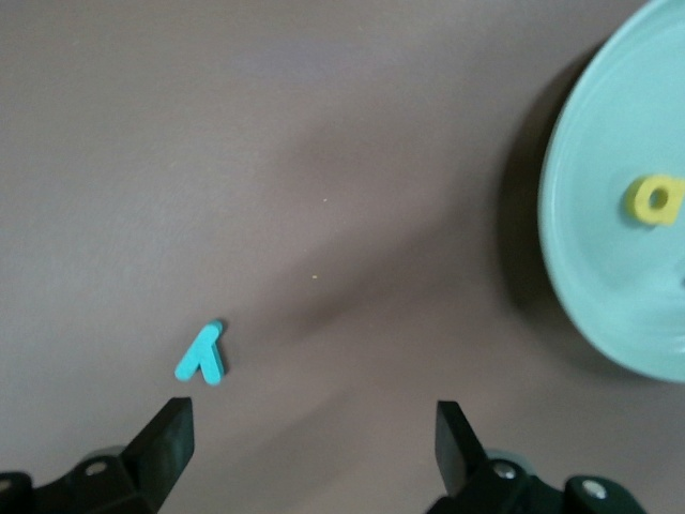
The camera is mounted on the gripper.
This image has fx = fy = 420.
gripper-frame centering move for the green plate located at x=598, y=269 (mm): 146 to the right, 47 up
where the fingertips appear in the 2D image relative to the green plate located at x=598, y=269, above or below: below
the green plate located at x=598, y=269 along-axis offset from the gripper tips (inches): 2
